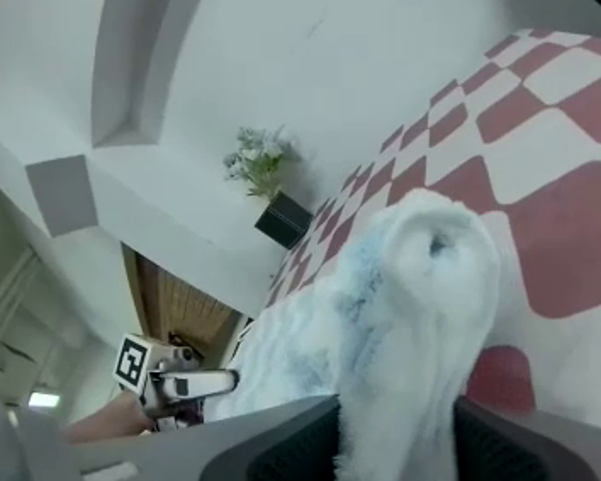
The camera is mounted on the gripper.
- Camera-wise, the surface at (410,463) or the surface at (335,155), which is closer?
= surface at (410,463)
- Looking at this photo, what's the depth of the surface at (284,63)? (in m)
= 0.580
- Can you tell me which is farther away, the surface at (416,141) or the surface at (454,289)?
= surface at (416,141)
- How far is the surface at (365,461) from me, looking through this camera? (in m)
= 0.076
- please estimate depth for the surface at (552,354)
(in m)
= 0.057
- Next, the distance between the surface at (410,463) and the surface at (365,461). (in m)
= 0.017
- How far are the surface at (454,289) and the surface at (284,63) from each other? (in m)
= 0.668
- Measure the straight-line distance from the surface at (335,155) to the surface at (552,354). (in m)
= 0.691
